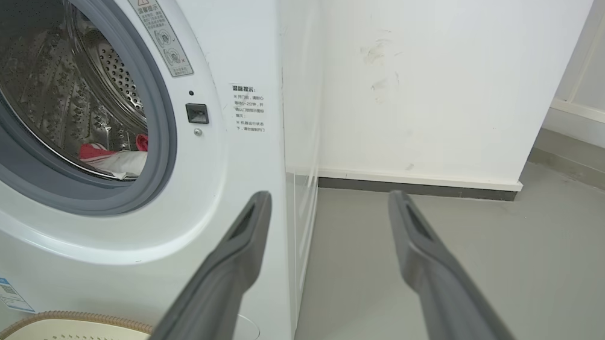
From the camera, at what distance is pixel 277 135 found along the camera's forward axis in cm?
31.7

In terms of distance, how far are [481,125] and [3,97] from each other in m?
1.064

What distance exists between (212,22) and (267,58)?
0.055 metres

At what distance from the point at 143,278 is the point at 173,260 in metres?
0.083

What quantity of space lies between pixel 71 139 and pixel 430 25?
87.3 centimetres

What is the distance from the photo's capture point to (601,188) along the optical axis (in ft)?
3.306

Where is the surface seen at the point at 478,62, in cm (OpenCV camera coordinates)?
(47.5, -29.3, 77.8)

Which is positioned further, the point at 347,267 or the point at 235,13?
the point at 347,267

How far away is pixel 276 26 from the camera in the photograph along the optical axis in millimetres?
265

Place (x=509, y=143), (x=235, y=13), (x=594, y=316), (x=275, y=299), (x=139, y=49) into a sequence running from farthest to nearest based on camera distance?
(x=509, y=143)
(x=594, y=316)
(x=275, y=299)
(x=139, y=49)
(x=235, y=13)

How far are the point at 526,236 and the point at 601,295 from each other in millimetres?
220

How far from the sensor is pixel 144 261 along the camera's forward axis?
0.457m

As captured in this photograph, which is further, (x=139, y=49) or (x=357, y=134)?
(x=357, y=134)

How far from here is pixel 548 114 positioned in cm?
129.2

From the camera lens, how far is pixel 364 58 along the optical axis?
0.829 meters

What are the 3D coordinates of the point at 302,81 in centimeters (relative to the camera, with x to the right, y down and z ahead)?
(0.0, -12.2, 41.9)

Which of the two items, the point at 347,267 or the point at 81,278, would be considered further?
the point at 347,267

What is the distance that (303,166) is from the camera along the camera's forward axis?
49.0 centimetres

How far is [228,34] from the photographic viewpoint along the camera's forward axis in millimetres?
274

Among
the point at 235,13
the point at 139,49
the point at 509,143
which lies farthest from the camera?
the point at 509,143

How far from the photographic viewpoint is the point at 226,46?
0.915ft

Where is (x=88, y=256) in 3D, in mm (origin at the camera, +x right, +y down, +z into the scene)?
(-338, 137, 482)

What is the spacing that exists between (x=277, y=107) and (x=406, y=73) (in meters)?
0.647
